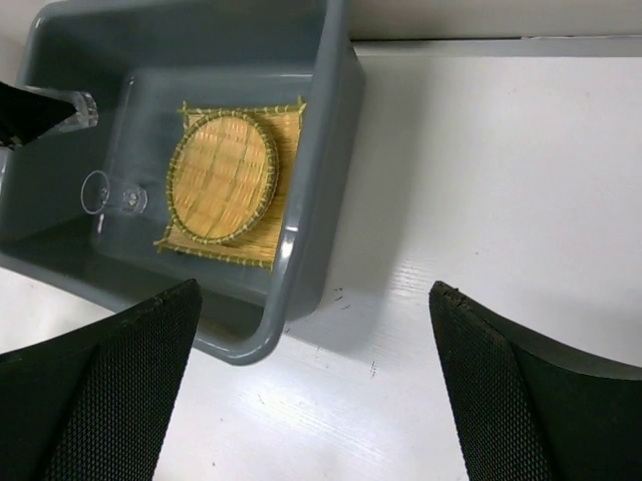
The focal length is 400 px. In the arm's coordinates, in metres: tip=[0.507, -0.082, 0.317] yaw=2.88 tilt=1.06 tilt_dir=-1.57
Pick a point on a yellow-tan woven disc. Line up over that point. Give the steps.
Yellow-tan woven disc: pixel (224, 167)
Where the gripper would land: (443, 289)
Offset right in the picture: about -0.270 m
Offset up in the picture: about 0.159 m
Picture right, in the arm's axes = (cos(yaw), sin(yaw)) = (cos(2.88), sin(2.88)) = (-0.966, 0.259)
Picture up, in the arm's axes = (-sin(yaw), cos(yaw)) = (-0.259, -0.966)
Move = offset right * picture right + offset up * picture up = -0.270 * (-0.966, 0.259) + 0.159 * (-0.259, -0.966) = (0.220, -0.224) m
Goal = tip + move = (0.507, -0.082) + (0.220, -0.224) = (0.727, -0.306) m
Length of the move = sqrt(0.220^2 + (-0.224)^2) = 0.314 m
Lined up before moving (within 0.02 m)? 0.314 >= 0.02, so no
